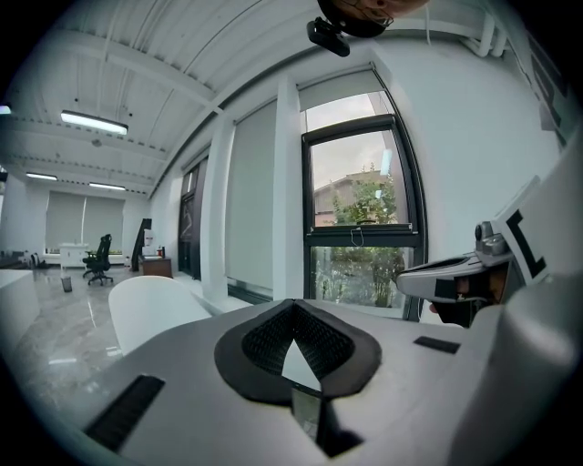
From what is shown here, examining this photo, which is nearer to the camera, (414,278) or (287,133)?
(414,278)

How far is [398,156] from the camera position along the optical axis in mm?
733

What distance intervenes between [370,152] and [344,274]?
3.034ft

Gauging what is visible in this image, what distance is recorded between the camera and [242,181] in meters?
1.229

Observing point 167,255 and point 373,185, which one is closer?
point 373,185

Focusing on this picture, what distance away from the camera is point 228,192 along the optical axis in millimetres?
1343

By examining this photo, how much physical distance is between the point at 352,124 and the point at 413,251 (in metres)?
1.012

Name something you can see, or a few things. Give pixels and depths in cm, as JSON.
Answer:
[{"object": "black bar", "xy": [363, 238], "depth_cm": 80.3}]

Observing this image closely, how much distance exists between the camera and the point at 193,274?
1815mm

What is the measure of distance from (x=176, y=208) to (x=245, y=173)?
2081 mm

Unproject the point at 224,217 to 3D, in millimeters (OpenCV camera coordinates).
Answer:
(-723, -158, 1354)

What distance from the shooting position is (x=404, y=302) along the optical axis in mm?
743

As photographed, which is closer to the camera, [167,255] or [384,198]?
[384,198]

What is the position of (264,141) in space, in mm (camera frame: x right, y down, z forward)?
(-264, -849, 1120)

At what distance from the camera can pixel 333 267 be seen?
1.011m

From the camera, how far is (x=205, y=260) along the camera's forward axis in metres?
1.238

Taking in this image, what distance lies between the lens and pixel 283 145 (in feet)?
2.603

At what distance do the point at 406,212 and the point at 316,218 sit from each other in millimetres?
629
